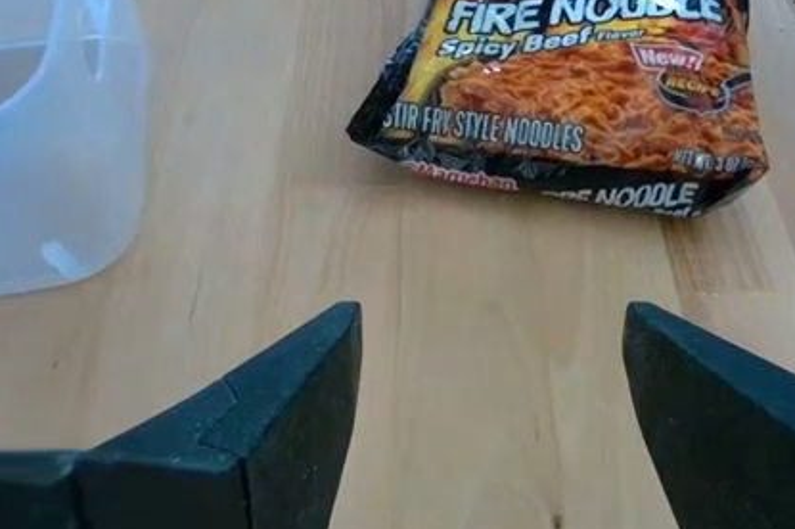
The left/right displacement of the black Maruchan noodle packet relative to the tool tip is 3.4 cm right.
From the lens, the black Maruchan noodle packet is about 21.3 cm away.
